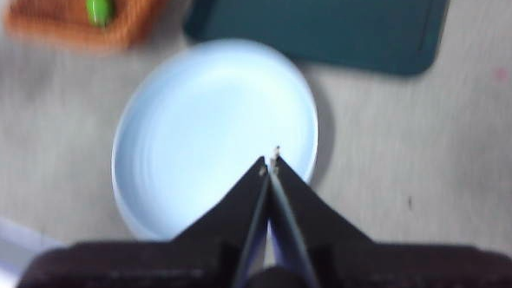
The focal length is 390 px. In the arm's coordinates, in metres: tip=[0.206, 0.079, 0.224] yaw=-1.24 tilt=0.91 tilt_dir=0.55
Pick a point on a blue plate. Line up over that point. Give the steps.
Blue plate: at (202, 127)
Going straight down, the gripper lands at: (341, 260)
Error right in the image ≈ -0.127 m
Error up in the image ≈ 0.124 m
Image right, in the arm's axes = (cos(yaw), sin(yaw)) = (cos(-1.24), sin(-1.24)) = (0.325, -0.946)
Image up, in the arm's axes = (-sin(yaw), cos(yaw)) = (0.946, 0.325)
Move = error right · image right + error up · image up = -0.127 · (0.325, -0.946) + 0.124 · (0.946, 0.325) = (0.076, 0.160) m
New position = tip + move = (0.206, 0.079) + (0.076, 0.160) = (0.282, 0.239) m
Distance to move = √(0.076² + 0.160²) = 0.177 m
Already lined up (within 0.02 m)? 0.177 ≥ 0.02, so no
